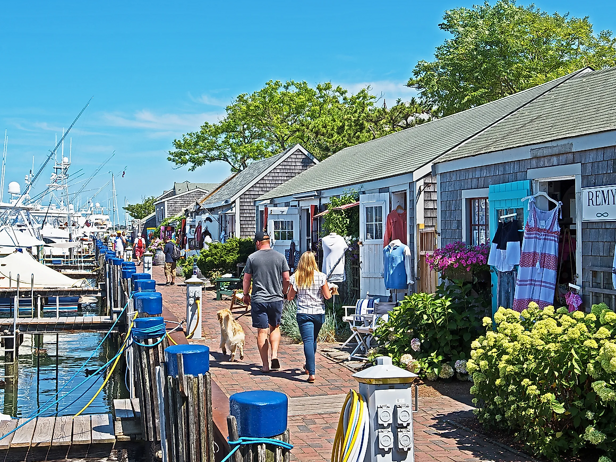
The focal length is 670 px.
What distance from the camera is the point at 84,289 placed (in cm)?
1715

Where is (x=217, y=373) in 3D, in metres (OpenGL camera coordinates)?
(-1.32, -2.09, -9.76)

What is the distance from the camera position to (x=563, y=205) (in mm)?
10296

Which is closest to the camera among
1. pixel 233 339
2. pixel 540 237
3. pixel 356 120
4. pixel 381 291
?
pixel 540 237

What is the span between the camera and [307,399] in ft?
26.8

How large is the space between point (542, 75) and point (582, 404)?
32334 mm

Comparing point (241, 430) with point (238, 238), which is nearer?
point (241, 430)

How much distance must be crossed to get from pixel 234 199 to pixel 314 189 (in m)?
13.1

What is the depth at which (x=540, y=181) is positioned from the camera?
907cm

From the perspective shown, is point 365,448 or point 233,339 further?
point 233,339

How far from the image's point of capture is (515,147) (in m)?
9.46

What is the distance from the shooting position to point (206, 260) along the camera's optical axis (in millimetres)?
25087

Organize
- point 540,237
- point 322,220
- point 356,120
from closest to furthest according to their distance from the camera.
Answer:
1. point 540,237
2. point 322,220
3. point 356,120

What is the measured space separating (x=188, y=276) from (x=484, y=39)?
66.6 ft

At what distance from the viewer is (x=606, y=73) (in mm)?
11547

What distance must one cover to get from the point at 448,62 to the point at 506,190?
2907 cm

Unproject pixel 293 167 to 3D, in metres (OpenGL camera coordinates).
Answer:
(-0.72, 3.12, -32.75)

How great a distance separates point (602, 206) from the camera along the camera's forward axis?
7.82m

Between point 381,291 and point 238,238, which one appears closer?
point 381,291

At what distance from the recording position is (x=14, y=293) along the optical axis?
17066mm

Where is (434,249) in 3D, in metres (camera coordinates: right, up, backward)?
(2.30, -0.34, -12.12)

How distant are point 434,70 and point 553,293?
3198 cm

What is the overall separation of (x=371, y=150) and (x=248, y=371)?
12.0 m
